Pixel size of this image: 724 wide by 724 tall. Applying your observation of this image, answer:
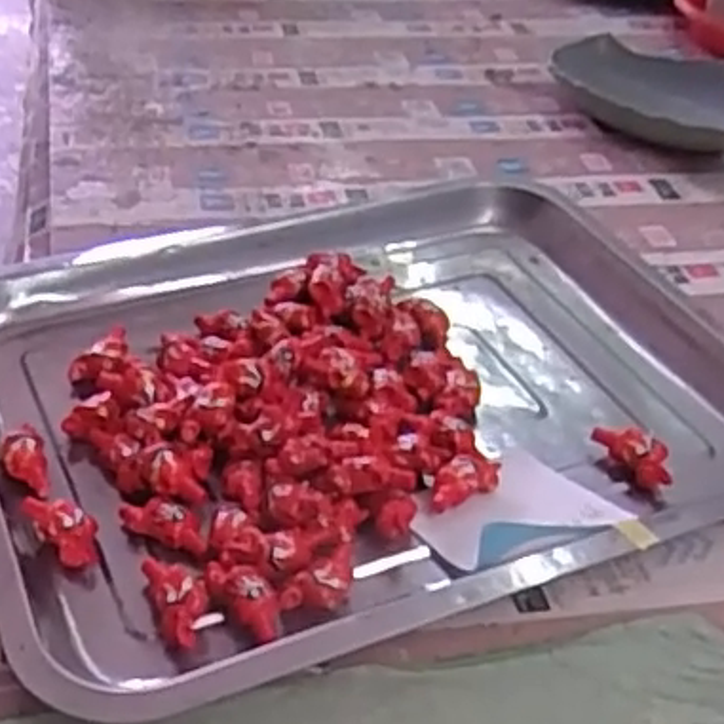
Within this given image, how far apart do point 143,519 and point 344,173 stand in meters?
0.320

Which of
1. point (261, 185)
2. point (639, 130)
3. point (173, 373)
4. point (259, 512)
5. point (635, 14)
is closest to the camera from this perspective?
point (259, 512)

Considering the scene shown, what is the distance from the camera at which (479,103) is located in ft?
2.557

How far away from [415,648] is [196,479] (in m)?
0.109

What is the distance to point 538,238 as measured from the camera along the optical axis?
60.3cm

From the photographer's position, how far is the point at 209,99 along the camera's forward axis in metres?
0.754

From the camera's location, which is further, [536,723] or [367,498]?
[367,498]

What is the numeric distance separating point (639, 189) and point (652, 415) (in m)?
0.217

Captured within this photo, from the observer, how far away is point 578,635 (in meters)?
0.401

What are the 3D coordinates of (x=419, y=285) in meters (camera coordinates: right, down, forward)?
(0.029, -0.040, 0.571)

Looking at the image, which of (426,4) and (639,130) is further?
(426,4)

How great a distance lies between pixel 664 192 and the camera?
673mm

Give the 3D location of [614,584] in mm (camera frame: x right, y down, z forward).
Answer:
(97, 86, 427)

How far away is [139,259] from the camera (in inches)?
21.20

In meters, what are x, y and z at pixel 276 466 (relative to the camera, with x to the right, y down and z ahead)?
(-0.035, 0.042, 0.427)

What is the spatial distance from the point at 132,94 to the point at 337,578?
18.48 inches

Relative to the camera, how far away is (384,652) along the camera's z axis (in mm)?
387

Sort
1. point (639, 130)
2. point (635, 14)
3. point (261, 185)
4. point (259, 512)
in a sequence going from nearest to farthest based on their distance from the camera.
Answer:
point (259, 512) < point (261, 185) < point (639, 130) < point (635, 14)

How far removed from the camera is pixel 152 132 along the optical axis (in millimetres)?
698

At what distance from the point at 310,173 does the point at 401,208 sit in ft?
0.329

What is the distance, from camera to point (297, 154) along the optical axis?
692 mm

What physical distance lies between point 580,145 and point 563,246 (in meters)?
0.154

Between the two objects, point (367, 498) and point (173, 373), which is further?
point (173, 373)
